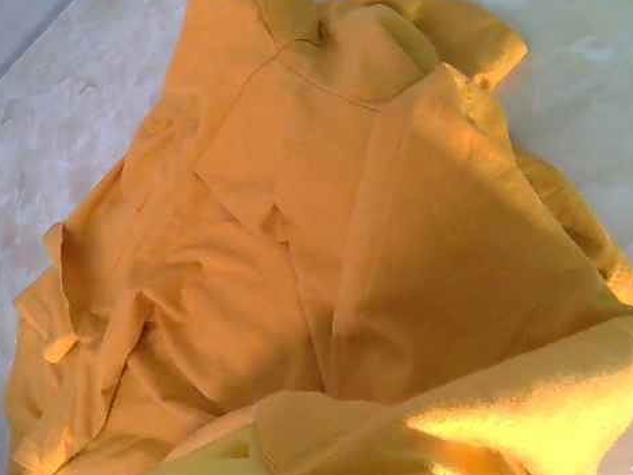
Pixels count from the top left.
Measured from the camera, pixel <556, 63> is 26 cm away.
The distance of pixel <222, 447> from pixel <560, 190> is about 20 cm.
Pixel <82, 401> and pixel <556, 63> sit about 37 cm from each other.
